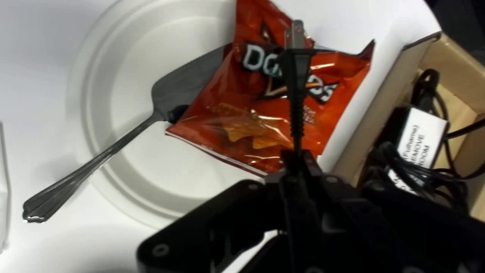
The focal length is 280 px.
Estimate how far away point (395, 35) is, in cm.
29.6
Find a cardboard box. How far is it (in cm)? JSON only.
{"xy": [390, 98], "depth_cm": 26.2}
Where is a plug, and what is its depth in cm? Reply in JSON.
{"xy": [297, 71], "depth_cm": 15.1}
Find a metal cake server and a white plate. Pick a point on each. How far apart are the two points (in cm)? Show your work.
Metal cake server: pixel (182, 85), depth ≈ 24.9 cm
White plate: pixel (131, 76), depth ≈ 24.2 cm
Offset in the image plane ≈ 4.4 cm
Depth offset = 24.9 - 24.2 = 0.7 cm
Straight-line distance = sqrt(offset in the image plane^2 + depth offset^2) = sqrt(4.4^2 + 0.7^2) = 4.5 cm
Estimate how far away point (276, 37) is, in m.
0.217
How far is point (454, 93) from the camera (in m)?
0.298
